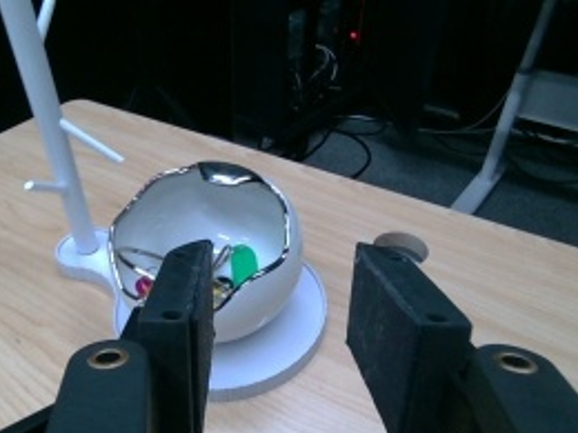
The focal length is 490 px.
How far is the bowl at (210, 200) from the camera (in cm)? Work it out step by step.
Actual span ≈ 13.8 cm
Edge pixels: (122, 210), (297, 281)
Apparent span = √((297 − 122)² + (281 − 210)²) = 189 px
Depth = focal length × actual span / apparent span = 490 × 13.8 / 189 = 35.8 cm
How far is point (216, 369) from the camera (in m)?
0.34
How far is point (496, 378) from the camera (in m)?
0.06
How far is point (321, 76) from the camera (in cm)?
186.1
